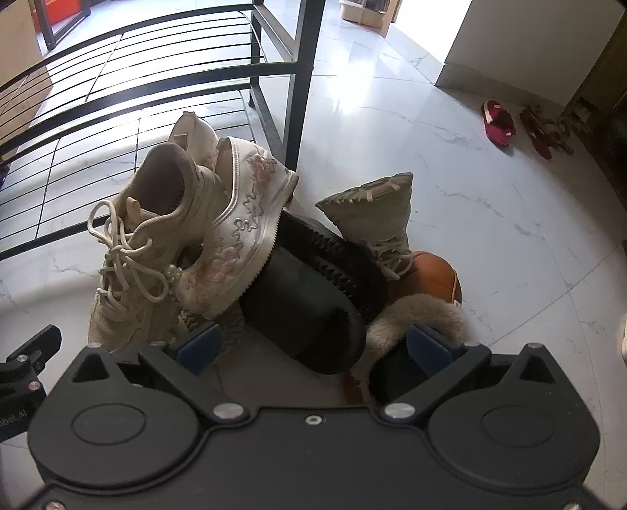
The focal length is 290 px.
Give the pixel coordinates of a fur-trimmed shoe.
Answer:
[415,318]

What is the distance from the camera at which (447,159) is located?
0.647m

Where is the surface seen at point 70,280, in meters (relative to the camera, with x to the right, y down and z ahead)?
(-0.440, 0.036, 0.383)

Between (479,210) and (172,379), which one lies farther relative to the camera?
(479,210)

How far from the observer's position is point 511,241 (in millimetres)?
571

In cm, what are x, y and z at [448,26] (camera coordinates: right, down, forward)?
(44.2, -77.8, 65.9)

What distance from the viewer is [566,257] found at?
0.596m

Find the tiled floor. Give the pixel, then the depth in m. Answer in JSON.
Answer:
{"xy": [451, 164], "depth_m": 0.641}

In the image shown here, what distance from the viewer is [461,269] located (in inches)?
20.06

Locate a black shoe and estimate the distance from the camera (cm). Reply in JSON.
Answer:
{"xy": [310, 306], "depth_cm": 31.8}

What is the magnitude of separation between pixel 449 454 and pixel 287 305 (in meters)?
0.284

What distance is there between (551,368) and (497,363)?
1.9 centimetres

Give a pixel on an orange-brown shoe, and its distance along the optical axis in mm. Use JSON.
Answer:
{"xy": [431, 274], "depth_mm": 386}

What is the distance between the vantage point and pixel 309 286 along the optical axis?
33.5 cm

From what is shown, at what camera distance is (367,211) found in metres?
0.265

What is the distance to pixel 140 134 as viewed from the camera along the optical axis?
0.531 meters

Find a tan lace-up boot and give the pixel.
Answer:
(376, 212)

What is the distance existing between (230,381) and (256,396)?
41mm

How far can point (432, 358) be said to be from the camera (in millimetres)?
103

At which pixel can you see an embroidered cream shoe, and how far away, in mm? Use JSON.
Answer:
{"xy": [243, 235], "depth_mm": 277}

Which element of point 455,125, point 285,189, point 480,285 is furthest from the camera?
point 455,125

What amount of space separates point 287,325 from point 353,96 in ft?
2.150
